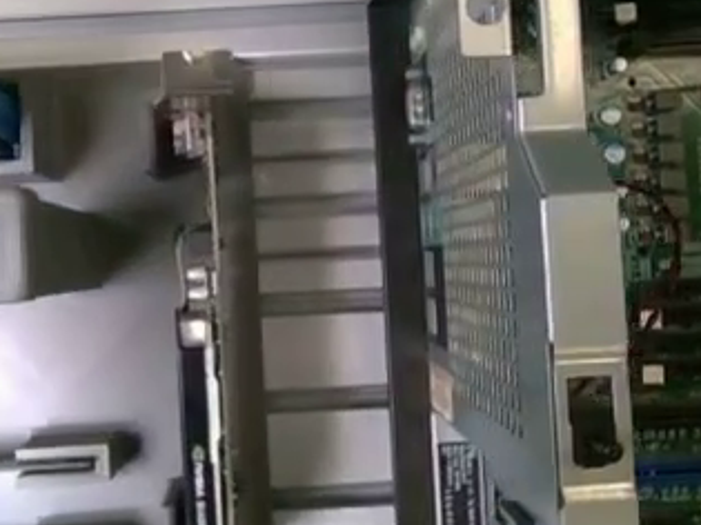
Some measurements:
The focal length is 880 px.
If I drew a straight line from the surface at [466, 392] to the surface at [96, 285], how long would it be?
approximately 0.15 m
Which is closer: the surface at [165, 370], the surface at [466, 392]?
the surface at [466, 392]
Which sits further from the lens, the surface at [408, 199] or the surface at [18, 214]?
the surface at [408, 199]
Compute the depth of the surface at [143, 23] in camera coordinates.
approximately 0.36 m
